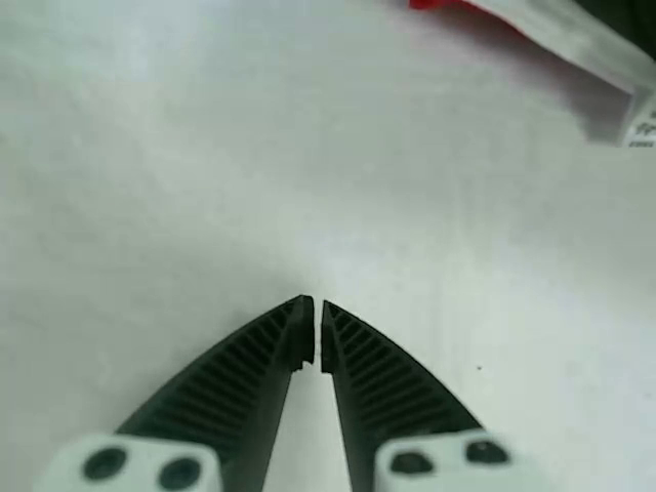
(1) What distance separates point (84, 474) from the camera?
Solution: 6.8 cm
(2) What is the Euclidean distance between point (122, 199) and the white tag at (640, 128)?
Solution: 14.3 cm
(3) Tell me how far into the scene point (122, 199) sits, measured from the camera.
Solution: 12.6 cm
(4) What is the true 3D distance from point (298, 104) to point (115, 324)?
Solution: 7.9 cm
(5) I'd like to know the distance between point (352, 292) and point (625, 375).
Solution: 8.8 cm
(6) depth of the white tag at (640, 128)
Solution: 12.8 cm
